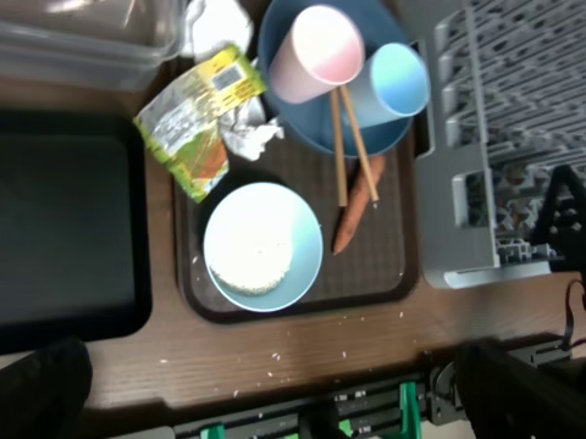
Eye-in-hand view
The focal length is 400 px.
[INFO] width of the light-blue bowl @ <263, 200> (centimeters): 12
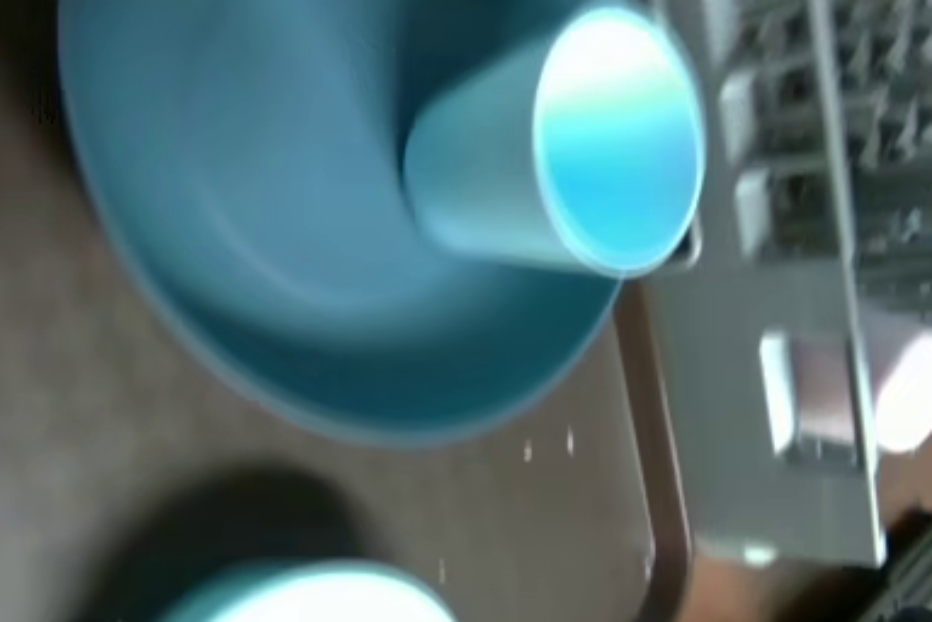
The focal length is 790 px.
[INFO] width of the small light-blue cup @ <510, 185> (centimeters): 10
